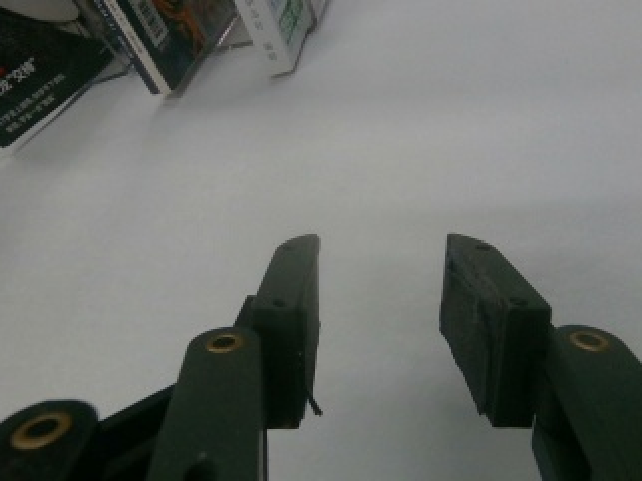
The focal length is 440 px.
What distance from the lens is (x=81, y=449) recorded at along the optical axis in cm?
5.3

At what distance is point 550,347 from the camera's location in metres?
0.066

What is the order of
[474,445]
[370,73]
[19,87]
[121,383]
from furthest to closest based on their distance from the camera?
[19,87]
[370,73]
[121,383]
[474,445]

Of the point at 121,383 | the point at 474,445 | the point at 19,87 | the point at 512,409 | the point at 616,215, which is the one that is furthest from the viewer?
the point at 19,87

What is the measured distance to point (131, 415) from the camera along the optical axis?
6.4 centimetres

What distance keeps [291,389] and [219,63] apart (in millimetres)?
274

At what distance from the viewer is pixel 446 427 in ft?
0.364

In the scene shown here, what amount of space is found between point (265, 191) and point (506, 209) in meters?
0.104

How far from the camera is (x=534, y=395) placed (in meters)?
0.069

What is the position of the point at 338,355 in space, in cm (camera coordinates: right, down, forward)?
(0.5, 3.6, 13.5)

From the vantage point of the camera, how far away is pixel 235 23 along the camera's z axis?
320 millimetres

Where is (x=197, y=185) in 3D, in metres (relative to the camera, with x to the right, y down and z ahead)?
(-0.061, -0.028, 0.222)

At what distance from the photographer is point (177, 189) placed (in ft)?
0.743

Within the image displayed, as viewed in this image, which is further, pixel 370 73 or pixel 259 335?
pixel 370 73

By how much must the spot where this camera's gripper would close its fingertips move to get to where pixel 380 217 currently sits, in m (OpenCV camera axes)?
(0.008, -0.015, 0.050)

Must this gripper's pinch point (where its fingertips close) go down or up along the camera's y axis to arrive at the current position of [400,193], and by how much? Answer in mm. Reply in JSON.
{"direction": "up", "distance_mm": 25}

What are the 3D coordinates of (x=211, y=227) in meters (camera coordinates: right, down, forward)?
(-0.049, -0.006, 0.198)

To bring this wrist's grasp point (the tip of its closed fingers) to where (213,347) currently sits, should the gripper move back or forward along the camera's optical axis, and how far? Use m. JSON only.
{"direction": "back", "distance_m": 0.042}

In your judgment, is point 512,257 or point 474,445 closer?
point 474,445

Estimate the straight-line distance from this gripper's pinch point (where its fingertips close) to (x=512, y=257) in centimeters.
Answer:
4.9

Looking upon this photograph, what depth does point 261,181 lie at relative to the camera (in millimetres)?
204

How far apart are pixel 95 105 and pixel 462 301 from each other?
0.337 m

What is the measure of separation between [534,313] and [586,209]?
3.27 inches

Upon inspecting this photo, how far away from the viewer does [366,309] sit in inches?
5.54

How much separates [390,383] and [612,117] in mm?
122
